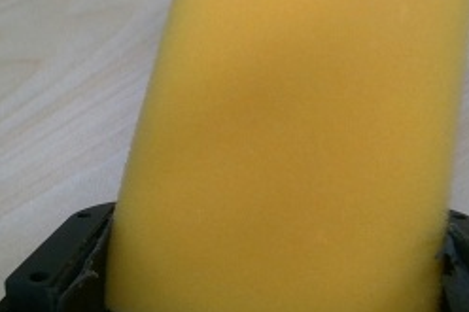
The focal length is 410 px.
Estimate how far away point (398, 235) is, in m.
0.08
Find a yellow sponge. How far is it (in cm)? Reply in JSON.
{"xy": [278, 222], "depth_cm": 8.1}
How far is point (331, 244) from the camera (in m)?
0.08
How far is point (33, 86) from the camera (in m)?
0.16
